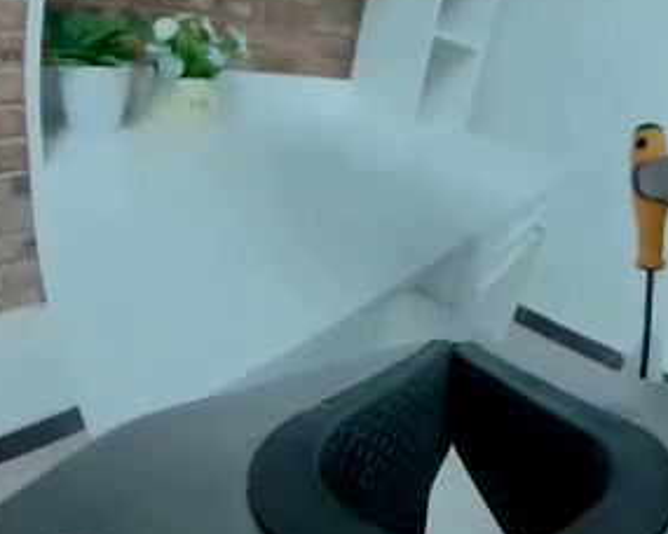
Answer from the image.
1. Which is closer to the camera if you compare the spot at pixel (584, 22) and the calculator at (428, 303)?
Not found.
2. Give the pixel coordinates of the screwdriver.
(645, 211)
